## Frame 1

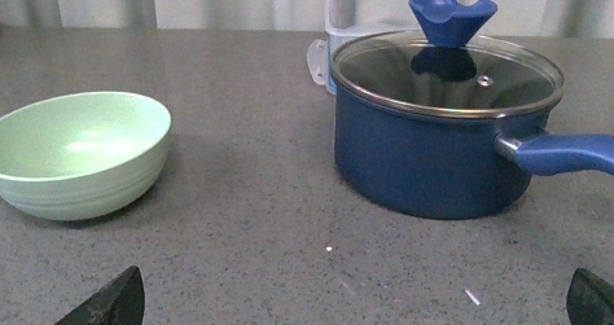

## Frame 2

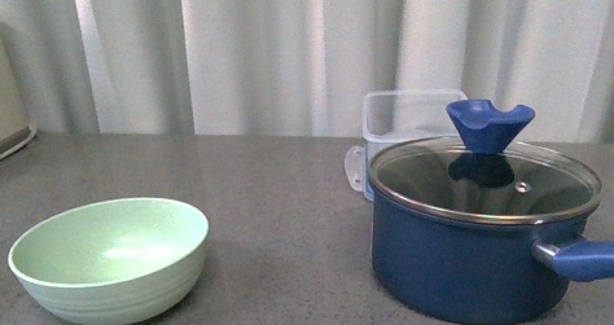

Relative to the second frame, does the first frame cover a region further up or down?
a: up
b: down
b
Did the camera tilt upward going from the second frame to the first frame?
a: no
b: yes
a
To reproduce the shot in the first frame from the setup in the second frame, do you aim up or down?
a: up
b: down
b
